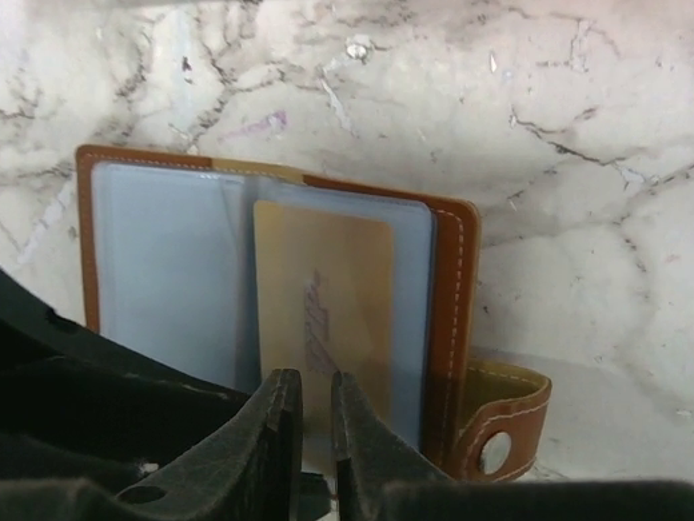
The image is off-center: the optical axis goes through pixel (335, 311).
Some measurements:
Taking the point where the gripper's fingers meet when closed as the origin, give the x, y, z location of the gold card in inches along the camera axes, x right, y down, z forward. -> (0.1, -1.4, 0.3)
